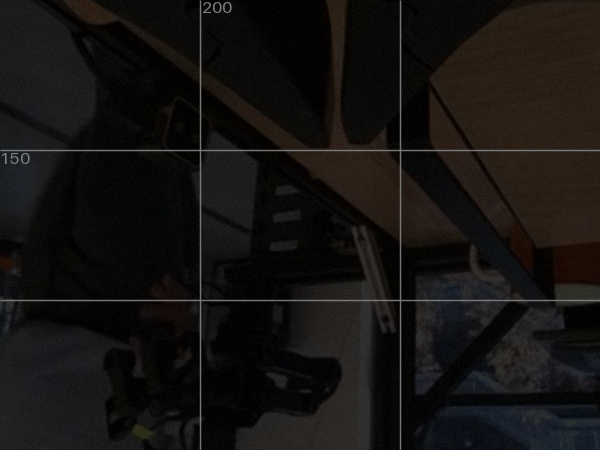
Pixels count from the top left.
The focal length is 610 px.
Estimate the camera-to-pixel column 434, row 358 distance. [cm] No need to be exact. ~83 cm.
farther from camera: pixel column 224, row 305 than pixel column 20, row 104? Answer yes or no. No.
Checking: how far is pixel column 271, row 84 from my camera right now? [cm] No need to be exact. ~8 cm.
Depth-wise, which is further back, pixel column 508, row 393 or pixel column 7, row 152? Pixel column 508, row 393.
